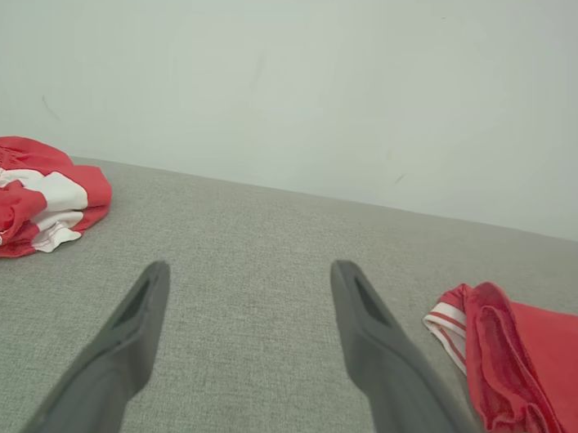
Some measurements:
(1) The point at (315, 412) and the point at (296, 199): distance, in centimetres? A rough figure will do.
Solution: ~30 centimetres
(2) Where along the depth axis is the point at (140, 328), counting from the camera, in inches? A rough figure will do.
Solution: ~3 inches
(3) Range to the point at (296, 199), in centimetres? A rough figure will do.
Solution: ~48 centimetres
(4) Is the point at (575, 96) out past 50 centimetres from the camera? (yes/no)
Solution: Yes
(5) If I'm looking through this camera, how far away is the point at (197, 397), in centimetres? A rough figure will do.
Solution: ~20 centimetres
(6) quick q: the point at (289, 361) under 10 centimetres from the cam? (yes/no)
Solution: No
